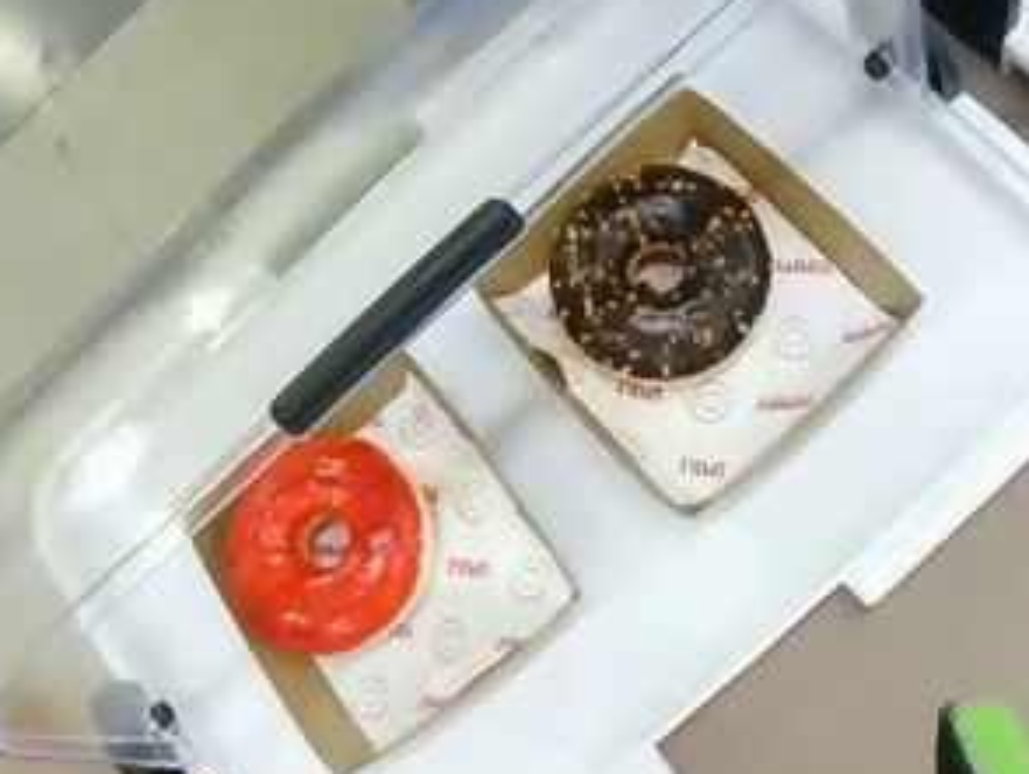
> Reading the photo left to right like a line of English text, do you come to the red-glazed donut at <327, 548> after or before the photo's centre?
Before.
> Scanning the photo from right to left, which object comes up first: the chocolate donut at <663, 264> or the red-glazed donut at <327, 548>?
The chocolate donut.
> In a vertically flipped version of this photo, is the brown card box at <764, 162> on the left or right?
Right.
